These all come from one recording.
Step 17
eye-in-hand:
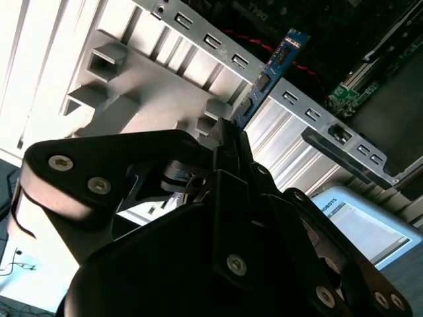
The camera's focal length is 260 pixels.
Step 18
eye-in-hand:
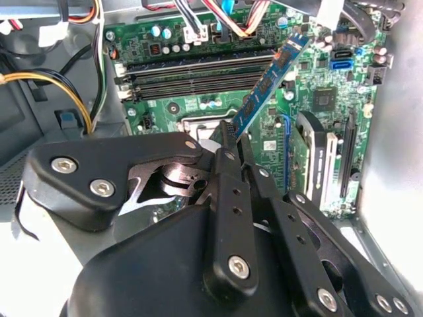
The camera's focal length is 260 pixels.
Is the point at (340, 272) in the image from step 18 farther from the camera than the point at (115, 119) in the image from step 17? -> no
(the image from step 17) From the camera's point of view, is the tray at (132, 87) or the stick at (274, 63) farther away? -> the tray
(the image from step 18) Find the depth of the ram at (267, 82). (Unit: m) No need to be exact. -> 0.16 meters
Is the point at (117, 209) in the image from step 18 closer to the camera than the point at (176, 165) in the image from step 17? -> yes
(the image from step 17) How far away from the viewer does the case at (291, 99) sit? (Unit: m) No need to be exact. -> 0.19 meters
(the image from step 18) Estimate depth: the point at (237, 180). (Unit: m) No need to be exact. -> 0.11 meters
